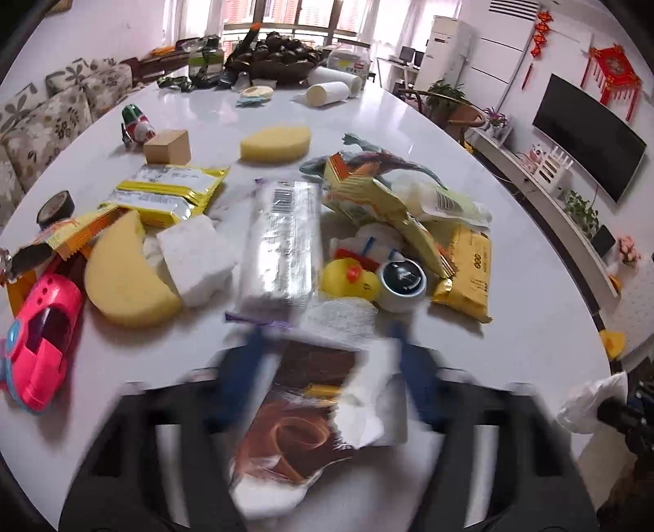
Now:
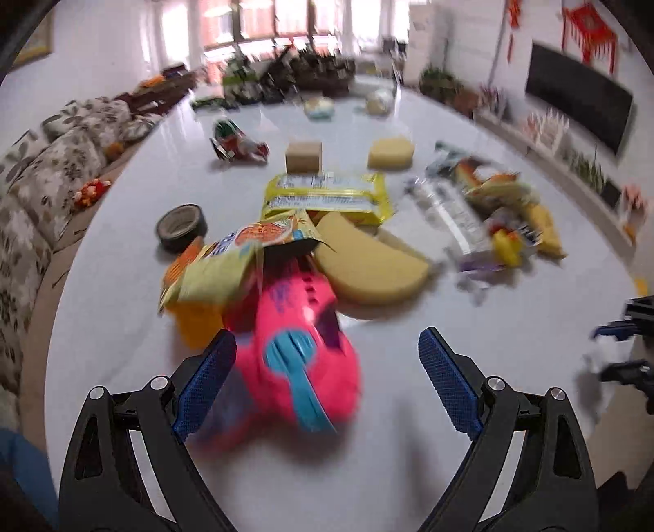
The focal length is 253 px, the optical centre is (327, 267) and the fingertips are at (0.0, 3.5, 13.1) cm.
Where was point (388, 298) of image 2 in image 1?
[119, 318]
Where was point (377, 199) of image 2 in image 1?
[194, 200]
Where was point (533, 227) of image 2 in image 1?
[426, 264]
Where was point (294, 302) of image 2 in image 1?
[33, 297]
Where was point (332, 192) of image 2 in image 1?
[157, 188]
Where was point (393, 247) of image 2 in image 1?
[150, 261]
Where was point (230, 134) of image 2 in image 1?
[131, 120]
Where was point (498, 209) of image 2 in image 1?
[365, 226]
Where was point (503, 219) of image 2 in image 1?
[365, 243]
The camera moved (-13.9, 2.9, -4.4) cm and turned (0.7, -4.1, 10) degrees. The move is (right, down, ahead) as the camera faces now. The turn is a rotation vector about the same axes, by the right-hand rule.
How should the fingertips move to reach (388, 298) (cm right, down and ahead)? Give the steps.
Same point in image 1: (119, 318)
Lens distortion: too large to triangulate
Depth: about 15.2 cm
Right of the camera = (x - centre x) * depth / focal length = (388 - 327) * 15.2 / 253 = 3.7 cm
Down from the camera = (y - centre y) * depth / focal length = (298 - 267) * 15.2 / 253 = 1.9 cm
From the fingertips = (right, down, depth) - fingertips = (3.7, 1.9, 15.2) - (0.0, 3.5, 13.1) = (3.7, -1.6, 2.1) cm
Between the fingers? no
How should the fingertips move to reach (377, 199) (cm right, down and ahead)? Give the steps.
Same point in image 1: (194, 200)
Lens distortion: too large to triangulate
Depth: about 21.6 cm
Right of the camera: about 4.4 cm
Down from the camera: about -6.0 cm
From the fingertips = (right, down, depth) - fingertips = (4.4, -6.0, 21.6) - (0.0, 3.5, 13.1) = (4.4, -9.5, 8.5) cm
Between the fingers? no
